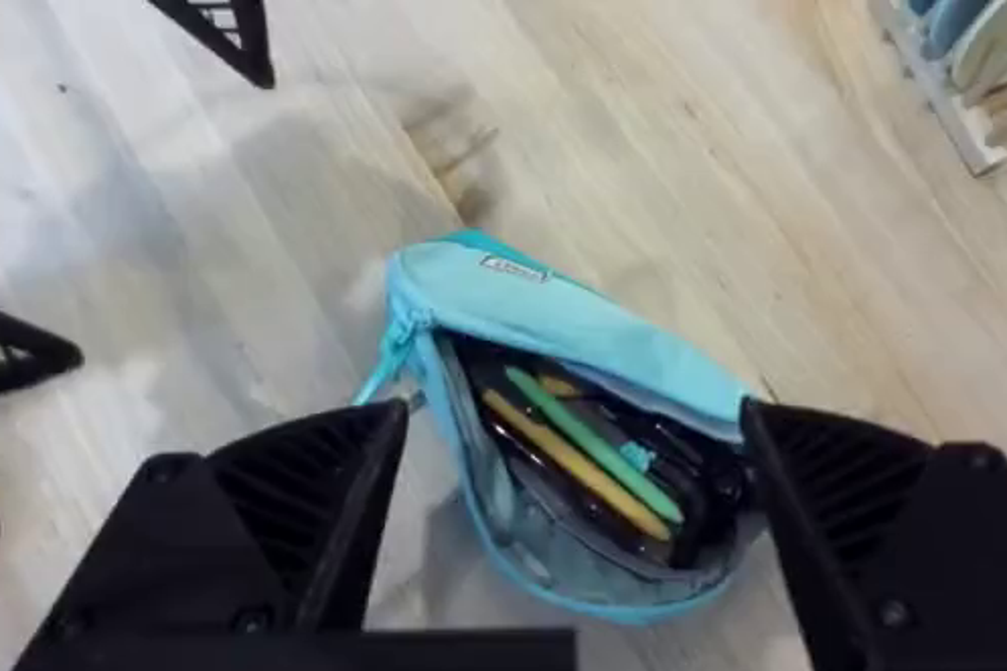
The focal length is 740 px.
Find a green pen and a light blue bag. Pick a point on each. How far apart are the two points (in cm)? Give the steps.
Green pen: pixel (592, 444), depth ~ 36.7 cm
Light blue bag: pixel (471, 290), depth ~ 33.6 cm
Difference in the image plane ~ 9.3 cm
Depth difference = 36.7 - 33.6 = 3.1 cm
Total distance = sqrt(difference in the image plane**2 + depth difference**2) = sqrt(9.3**2 + 3.1**2) = 9.8 cm
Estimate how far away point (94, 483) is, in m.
0.390
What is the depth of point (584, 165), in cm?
42.6
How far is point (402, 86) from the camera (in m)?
0.434
